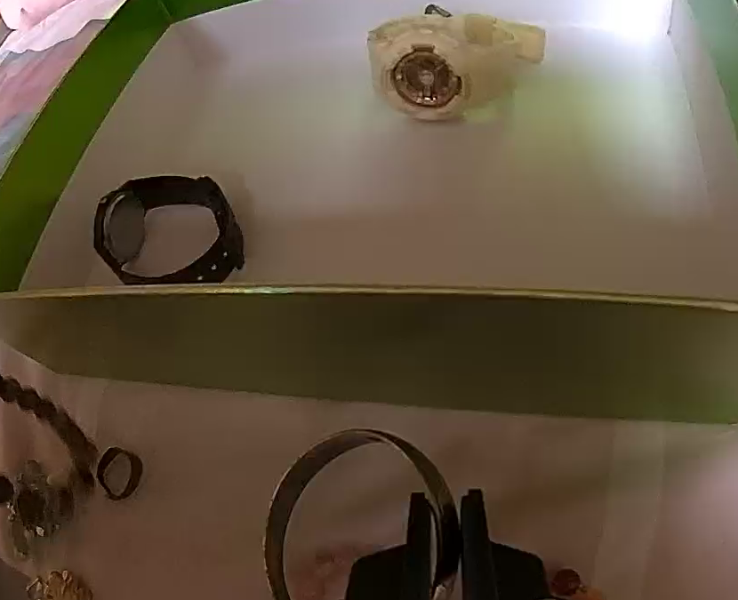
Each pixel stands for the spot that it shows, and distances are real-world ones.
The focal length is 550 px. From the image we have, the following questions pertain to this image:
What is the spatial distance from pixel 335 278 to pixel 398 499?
0.084 m

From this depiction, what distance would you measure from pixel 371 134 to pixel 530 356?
0.149 m

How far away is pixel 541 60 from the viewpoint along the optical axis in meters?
0.230

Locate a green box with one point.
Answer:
[367, 349]

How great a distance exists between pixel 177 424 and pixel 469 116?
17.2 cm

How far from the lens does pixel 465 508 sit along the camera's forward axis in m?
0.108

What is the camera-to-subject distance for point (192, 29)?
0.285 metres

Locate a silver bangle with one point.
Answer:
(332, 467)

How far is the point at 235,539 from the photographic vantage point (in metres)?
0.165

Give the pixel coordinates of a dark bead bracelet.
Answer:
[12,431]

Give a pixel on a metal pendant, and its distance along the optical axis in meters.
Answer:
(39, 506), 0.184 meters

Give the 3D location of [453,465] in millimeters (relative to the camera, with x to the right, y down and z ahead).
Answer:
(25, 49, 157)

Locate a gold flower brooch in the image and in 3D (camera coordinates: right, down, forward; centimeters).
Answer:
[59,596], at (-12.4, 10.5, 16.2)

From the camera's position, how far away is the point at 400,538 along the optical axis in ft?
0.490

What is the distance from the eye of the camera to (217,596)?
0.157 metres

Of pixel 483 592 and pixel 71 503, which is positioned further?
pixel 71 503

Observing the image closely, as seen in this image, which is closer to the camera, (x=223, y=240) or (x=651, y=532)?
(x=651, y=532)

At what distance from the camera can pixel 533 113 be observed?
8.57 inches

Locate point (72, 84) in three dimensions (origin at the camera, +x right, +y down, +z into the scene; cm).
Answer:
(-14.5, -10.7, 22.3)

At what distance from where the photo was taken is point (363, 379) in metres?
0.154

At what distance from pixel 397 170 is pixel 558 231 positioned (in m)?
0.072

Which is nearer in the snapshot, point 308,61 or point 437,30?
point 437,30

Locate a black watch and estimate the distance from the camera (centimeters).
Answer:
(168, 228), 24.4 centimeters
